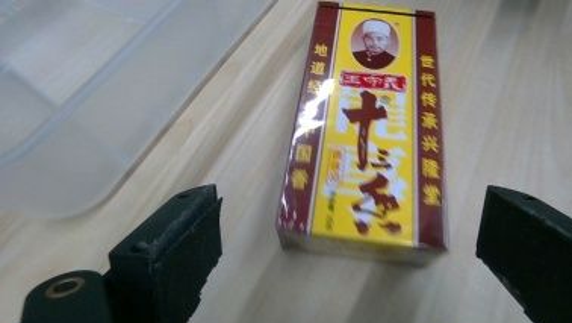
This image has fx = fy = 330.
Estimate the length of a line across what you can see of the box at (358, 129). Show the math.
Real size ≈ 5.7 cm
Edge pixels: (295, 123), (442, 139)
Size in pixels = sqrt((442 - 295)^2 + (139 - 123)^2) = 148 px
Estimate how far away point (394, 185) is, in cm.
11.8
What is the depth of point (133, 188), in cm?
14.3
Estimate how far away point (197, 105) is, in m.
0.164
